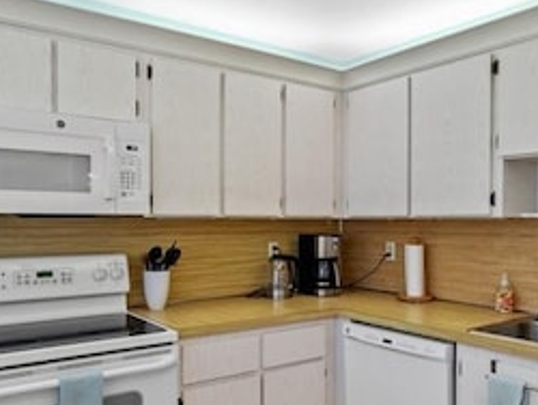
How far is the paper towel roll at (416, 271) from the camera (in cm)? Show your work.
Opposite edges: (414, 242), (416, 301)
Real size ≈ 32.2 cm
Size in the image = √((416 − 414)² + (301 − 242)²) = 59 px
Focal length ≈ 550 px
Distance = focal length × real size / size in the image = 550 × 32.2 / 59 = 300.2 cm
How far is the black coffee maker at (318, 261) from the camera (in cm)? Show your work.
Opposite edges: (318, 233), (318, 295)
Real size ≈ 37.7 cm
Size in the image = 295 − 233 = 62 px
Distance = focal length × real size / size in the image = 550 × 37.7 / 62 = 334.4 cm
